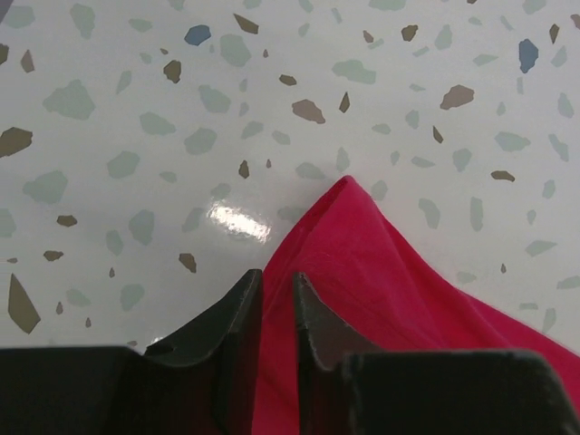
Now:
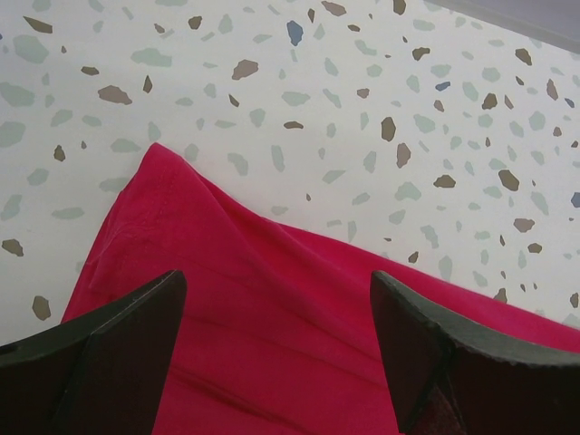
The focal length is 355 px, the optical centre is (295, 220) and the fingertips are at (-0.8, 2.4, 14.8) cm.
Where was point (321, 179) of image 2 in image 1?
[523, 250]
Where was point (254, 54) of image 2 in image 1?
[471, 79]
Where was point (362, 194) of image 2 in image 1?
[572, 277]
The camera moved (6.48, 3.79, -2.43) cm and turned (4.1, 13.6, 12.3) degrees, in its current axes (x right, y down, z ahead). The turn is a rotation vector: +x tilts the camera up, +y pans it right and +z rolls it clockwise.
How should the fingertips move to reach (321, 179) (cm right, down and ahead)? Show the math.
In image 1: (523, 250)
Lens distortion: small
Corrected for the turn = (523, 250) rotated by (-4.1, -13.6, -12.3) degrees = (423, 235)
Shift in x = 423 − 321 = 102 px
Pixels from centre = 423 − 295 = 128 px
Depth = (focal length × move right − pixels from centre × move ahead) ÷ shift = (355 × 6.48 − 128 × (-2.43)) ÷ 102 = (2300.4 − (-311.04)) ÷ 102 = 2611.44 ÷ 102 = 25.6 cm
Right of the camera = (x − centre x) × depth ÷ focal length = (321 − 295) × 25.6 ÷ 355 = 1.9 cm
Down from the camera = (y − centre y) × depth ÷ focal length = (179 − 220) × 25.6 ÷ 355 = -3.0 cm
From the fingertips = (right, down, depth) − fingertips = (1.9, -3.0, 25.6) − (-0.8, 2.4, 14.8) = (2.7, -5.4, 10.8) cm
Is that point where the fingertips would close? no
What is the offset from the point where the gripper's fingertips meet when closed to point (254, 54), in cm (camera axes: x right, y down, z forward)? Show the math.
In image 1: (471, 79)
Lens distortion: small
Corrected for the turn = (471, 79) rotated by (-4.1, -13.6, -12.3) degrees = (346, 94)
Shift in x = 346 − 254 = 92 px
Pixels from centre = 346 − 295 = 51 px
Depth = (focal length × move right − pixels from centre × move ahead) ÷ shift = (355 × 6.48 − 51 × (-2.43)) ÷ 92 = (2300.4 − (-123.93)) ÷ 92 = 2424.33 ÷ 92 = 26.4 cm
Right of the camera = (x − centre x) × depth ÷ focal length = (254 − 295) × 26.4 ÷ 355 = -3.0 cm
Down from the camera = (y − centre y) × depth ÷ focal length = (54 − 220) × 26.4 ÷ 355 = -12.3 cm
From the fingertips = (right, down, depth) − fingertips = (-3.0, -12.3, 26.4) − (-0.8, 2.4, 14.8) = (-2.2, -14.7, 11.6) cm
Is that point where the fingertips would close? no
